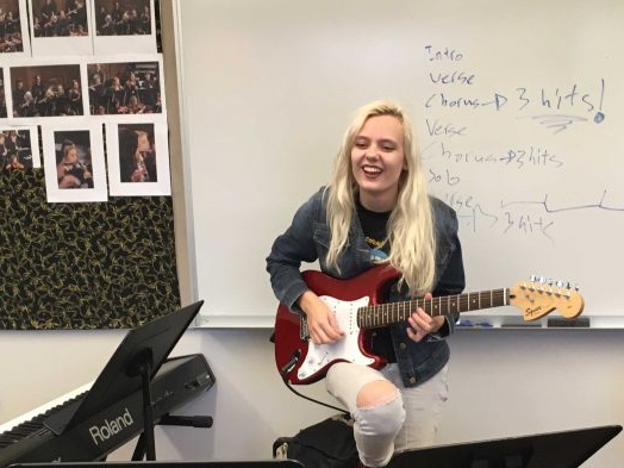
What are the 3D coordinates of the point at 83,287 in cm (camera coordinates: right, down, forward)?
(-82, 20, 295)

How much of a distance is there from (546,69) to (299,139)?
83 cm

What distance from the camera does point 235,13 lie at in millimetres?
2737

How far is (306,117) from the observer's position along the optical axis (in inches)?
107

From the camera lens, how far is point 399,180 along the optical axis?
89.6 inches

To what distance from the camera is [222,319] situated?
9.29ft

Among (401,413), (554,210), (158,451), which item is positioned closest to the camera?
(401,413)

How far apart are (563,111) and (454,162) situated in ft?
1.25

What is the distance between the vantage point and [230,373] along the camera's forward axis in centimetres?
288

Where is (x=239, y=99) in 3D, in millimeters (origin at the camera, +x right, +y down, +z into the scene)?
(-239, -452, 2756)

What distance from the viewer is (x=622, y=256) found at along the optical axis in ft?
8.17

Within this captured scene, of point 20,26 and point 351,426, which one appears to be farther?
point 20,26

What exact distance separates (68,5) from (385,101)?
1271 mm

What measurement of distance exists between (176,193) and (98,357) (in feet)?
2.28

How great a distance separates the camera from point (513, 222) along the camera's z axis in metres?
2.57

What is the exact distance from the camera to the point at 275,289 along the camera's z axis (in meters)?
2.37

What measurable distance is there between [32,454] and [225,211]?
1.06 metres

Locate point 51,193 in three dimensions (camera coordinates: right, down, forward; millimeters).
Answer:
(-924, -140, 2947)

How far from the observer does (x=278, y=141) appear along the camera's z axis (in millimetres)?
2736

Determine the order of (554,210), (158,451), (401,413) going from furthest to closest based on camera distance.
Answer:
(158,451) > (554,210) > (401,413)

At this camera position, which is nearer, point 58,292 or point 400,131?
point 400,131

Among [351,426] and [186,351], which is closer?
[351,426]

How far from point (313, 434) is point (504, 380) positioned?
706 millimetres
